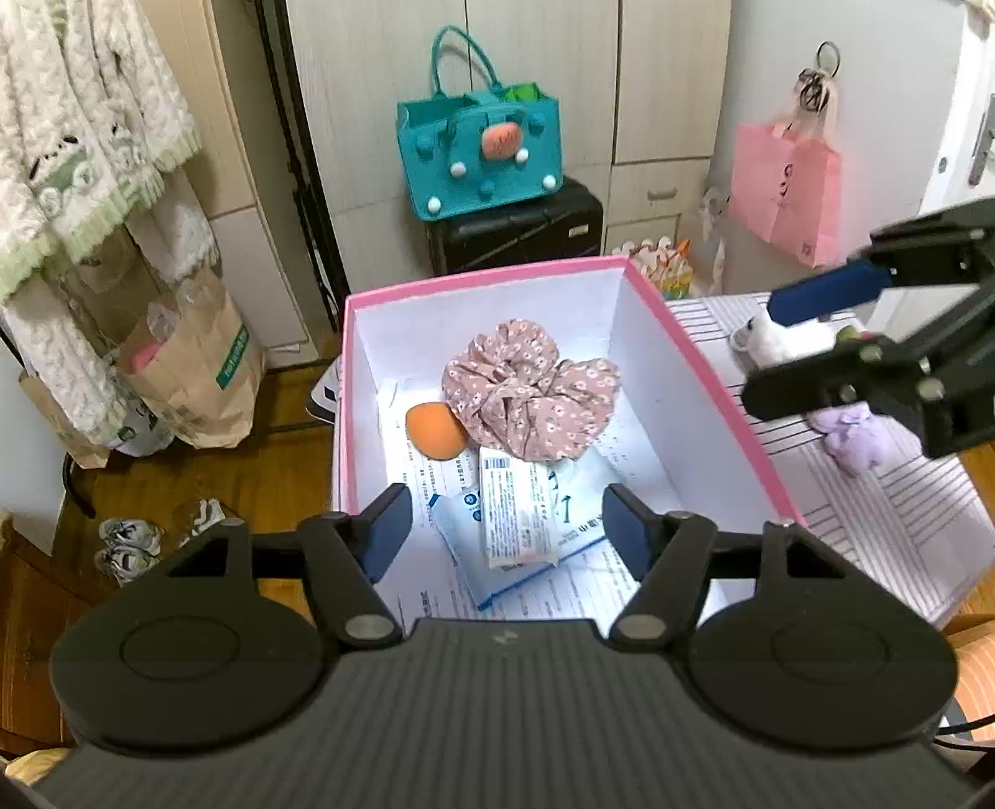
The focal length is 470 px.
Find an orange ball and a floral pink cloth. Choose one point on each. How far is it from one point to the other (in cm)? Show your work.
Orange ball: pixel (435, 429), depth ≈ 30.7 cm
Floral pink cloth: pixel (529, 398), depth ≈ 27.1 cm
Offset across the image ≈ 6.4 cm
Depth offset = 30.7 − 27.1 = 3.6 cm
Distance = √(offset across the image² + depth offset²) = √(6.4² + 3.6²) = 7.3 cm
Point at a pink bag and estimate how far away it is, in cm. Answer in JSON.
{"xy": [786, 186], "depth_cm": 80.1}
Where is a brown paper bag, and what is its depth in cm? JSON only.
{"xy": [192, 373], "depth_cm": 78.5}
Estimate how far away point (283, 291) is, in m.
1.099
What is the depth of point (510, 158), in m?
0.759
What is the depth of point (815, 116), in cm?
67.8
